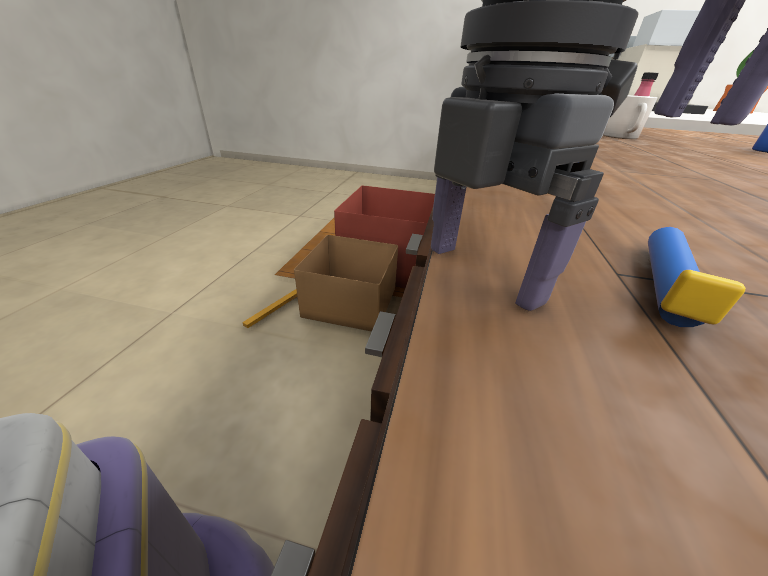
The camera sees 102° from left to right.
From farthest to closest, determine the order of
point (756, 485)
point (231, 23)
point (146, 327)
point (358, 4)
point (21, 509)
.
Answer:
1. point (231, 23)
2. point (358, 4)
3. point (146, 327)
4. point (21, 509)
5. point (756, 485)

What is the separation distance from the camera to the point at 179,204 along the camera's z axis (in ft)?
7.89

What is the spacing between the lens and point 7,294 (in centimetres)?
139.9

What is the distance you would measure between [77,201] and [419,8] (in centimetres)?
309.6

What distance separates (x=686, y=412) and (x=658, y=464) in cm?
3.5

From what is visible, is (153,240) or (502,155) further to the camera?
(153,240)

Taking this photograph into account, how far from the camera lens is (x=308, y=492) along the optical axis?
2.600ft

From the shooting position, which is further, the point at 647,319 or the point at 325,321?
the point at 325,321

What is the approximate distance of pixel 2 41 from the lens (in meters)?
1.99

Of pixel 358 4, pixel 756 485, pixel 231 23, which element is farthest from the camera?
pixel 231 23

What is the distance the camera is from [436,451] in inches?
4.31

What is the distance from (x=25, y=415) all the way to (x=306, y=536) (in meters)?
0.64

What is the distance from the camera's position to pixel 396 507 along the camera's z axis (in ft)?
0.31

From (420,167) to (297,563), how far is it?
3.38 metres

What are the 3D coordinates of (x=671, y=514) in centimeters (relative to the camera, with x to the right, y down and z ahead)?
(8.8, 6.9, 9.6)

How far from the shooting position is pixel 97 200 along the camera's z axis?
239.7cm

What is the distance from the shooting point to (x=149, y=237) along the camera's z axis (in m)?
1.92

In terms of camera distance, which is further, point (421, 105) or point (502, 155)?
point (421, 105)

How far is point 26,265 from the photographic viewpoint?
5.255 ft

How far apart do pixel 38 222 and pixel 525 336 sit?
118.02 inches

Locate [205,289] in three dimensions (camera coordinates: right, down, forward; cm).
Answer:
(-85.1, 0.7, 149.8)

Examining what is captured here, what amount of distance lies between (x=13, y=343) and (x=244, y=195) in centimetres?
178.9

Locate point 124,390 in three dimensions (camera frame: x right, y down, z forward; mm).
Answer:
(-839, 331, 1016)
